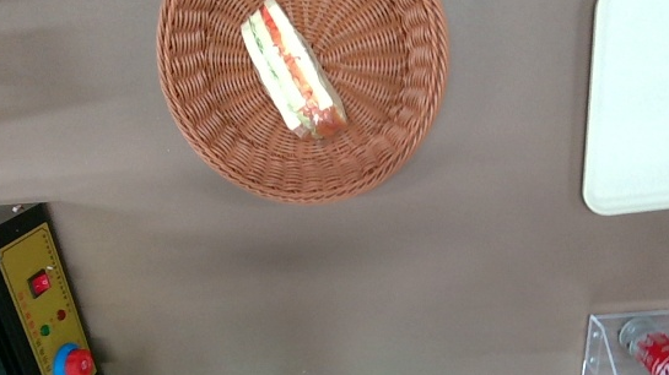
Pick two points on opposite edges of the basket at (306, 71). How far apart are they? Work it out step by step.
Actual size ≈ 29.1 cm
Opposite edges: (160, 71), (446, 71)
Apparent size = 446 - 160 = 286 px
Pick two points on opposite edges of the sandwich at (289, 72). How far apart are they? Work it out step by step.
Actual size ≈ 5.4 cm
Opposite edges: (265, 87), (315, 58)
Apparent size = √((315 - 265)² + (87 - 58)²) = 58 px
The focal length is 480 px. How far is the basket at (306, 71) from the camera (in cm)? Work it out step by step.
Depth = focal length × actual size / apparent size = 480 × 29.1 / 286 = 48.8 cm
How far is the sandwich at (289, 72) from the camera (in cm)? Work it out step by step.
Depth = focal length × actual size / apparent size = 480 × 5.4 / 58 = 44.7 cm
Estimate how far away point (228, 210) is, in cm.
59.9
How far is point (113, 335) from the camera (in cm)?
67.4
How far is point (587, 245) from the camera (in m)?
0.61
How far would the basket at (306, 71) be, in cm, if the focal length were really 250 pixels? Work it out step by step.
Depth = focal length × actual size / apparent size = 250 × 29.1 / 286 = 25.4 cm
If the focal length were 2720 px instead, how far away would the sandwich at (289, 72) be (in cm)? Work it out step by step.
Depth = focal length × actual size / apparent size = 2720 × 5.4 / 58 = 253.2 cm
